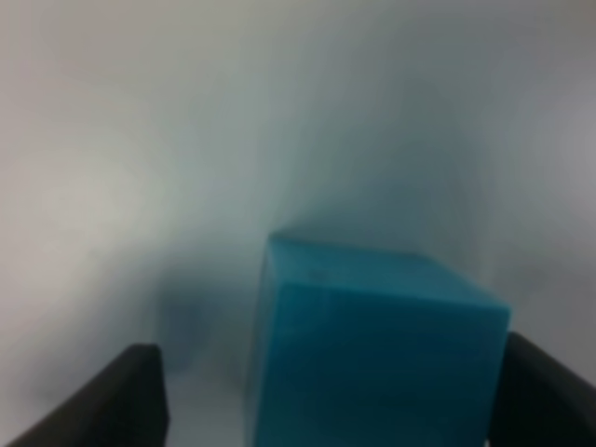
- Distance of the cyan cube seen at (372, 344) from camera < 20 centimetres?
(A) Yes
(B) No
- A
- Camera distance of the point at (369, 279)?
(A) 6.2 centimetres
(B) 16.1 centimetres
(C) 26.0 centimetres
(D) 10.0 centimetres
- D
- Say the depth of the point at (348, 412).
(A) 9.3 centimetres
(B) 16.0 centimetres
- A
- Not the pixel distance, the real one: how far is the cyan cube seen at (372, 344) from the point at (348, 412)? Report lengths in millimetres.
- 12 millimetres
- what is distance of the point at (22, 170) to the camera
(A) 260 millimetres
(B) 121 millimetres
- B
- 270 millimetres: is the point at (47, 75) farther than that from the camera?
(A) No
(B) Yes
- A
